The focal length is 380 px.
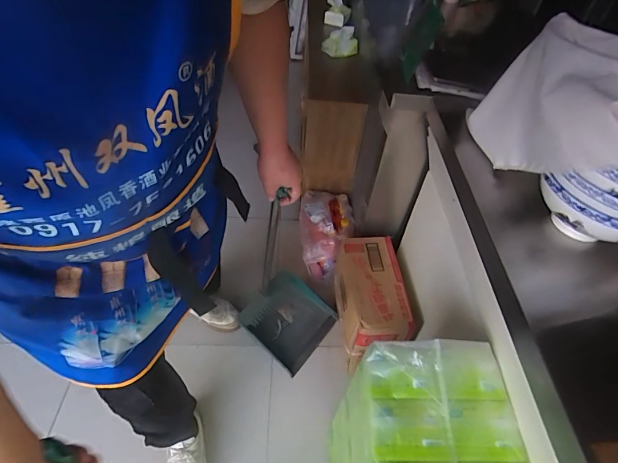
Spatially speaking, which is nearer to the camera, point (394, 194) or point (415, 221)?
point (415, 221)

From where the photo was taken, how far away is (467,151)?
78.5 centimetres

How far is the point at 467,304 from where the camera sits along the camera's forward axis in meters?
0.790

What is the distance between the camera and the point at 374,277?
3.678ft

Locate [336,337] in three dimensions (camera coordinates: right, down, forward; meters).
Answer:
(0.092, 0.354, 1.258)

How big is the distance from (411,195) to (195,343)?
32.53 inches

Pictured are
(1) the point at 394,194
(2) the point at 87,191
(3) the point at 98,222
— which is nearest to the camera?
(2) the point at 87,191

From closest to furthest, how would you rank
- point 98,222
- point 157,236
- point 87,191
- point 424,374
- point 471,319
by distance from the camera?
point 87,191 < point 98,222 < point 157,236 < point 424,374 < point 471,319

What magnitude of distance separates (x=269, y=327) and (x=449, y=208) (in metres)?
0.699

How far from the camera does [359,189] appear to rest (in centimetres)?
138.2

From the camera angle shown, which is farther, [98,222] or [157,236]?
[157,236]

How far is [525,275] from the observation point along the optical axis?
65.0 centimetres

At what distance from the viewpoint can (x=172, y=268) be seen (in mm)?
507

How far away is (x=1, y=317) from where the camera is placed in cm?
48.4

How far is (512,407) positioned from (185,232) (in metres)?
0.582

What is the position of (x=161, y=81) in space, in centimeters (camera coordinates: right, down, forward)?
(-10.6, -10.9, 28.1)

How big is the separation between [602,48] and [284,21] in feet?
1.732

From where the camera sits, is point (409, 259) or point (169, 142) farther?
point (409, 259)

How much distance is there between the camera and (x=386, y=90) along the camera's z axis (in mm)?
983

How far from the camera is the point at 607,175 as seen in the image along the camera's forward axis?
19.63 inches

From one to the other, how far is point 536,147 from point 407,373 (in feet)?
1.413

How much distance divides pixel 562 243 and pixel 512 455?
0.352 metres

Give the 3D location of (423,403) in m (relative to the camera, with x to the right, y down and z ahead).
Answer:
(0.184, 0.276, 0.600)
